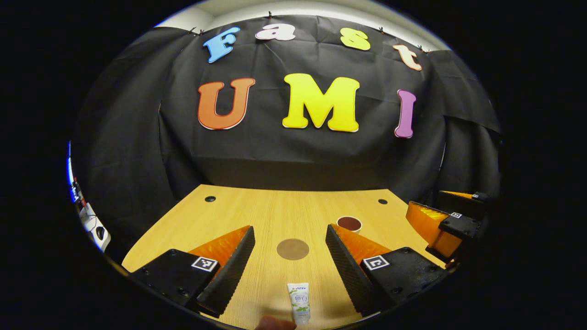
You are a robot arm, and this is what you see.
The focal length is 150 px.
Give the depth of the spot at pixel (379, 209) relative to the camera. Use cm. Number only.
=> 54
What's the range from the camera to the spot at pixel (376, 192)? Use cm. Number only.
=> 71
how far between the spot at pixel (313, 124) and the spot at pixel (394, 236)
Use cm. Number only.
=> 58
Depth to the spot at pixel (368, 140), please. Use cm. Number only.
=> 60
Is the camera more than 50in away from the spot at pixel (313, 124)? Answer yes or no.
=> No
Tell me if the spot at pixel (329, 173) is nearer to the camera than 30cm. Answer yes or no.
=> No
